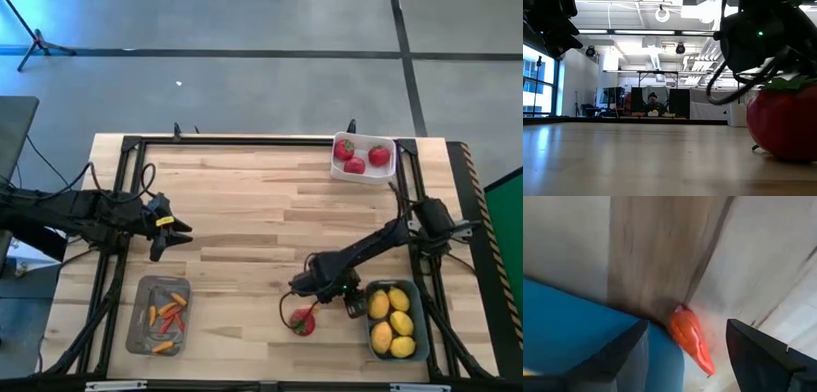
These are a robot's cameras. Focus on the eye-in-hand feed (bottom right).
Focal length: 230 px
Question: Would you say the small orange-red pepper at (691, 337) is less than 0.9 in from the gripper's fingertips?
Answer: Yes

